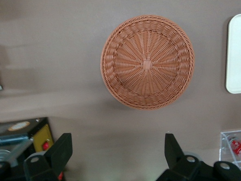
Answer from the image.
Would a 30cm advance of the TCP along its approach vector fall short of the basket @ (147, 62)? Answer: yep
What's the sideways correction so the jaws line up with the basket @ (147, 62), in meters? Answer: right by 0.067
